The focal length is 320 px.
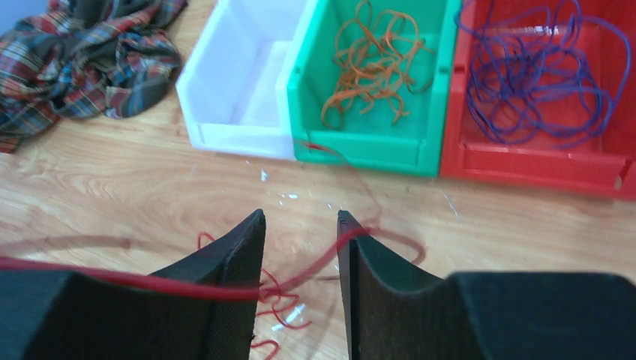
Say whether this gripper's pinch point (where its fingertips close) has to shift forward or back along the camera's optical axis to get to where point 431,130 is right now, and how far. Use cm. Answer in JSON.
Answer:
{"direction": "forward", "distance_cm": 7.9}

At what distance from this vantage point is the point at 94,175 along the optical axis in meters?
0.415

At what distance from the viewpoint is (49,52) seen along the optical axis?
44.2cm

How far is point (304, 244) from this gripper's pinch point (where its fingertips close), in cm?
14.1

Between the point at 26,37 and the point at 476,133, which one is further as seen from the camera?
the point at 26,37

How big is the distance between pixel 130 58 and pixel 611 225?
1.784 feet

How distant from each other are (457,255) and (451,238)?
14 millimetres

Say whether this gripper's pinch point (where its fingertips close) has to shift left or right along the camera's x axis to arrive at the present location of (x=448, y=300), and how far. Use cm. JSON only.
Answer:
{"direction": "right", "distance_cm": 2.1}

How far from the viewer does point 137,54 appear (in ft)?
1.459

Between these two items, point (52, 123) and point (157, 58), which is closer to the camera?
point (157, 58)

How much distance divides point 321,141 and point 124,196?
26.2 centimetres

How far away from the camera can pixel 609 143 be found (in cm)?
22.6

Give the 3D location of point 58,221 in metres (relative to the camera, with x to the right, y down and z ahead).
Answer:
(-0.323, 0.055, 0.401)

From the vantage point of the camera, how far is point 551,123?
0.250 meters

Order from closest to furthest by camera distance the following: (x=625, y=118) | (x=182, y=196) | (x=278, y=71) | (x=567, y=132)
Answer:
1. (x=625, y=118)
2. (x=567, y=132)
3. (x=182, y=196)
4. (x=278, y=71)

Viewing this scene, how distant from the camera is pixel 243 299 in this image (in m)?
0.099

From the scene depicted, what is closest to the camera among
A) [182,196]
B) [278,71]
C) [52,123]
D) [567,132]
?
[567,132]

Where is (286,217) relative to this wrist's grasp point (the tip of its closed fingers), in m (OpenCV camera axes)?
(-0.020, 0.017, 0.152)

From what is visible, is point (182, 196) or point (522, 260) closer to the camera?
point (522, 260)

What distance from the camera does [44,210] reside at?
0.418 m

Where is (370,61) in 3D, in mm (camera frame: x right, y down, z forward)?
(58, -122, 336)

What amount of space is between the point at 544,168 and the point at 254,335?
249mm

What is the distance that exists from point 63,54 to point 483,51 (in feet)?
1.671

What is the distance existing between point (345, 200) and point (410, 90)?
0.115m

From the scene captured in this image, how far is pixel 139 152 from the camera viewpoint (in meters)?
0.404

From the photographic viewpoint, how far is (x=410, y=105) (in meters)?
0.303

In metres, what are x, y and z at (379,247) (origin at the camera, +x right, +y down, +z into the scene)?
(0.020, 0.021, 0.099)
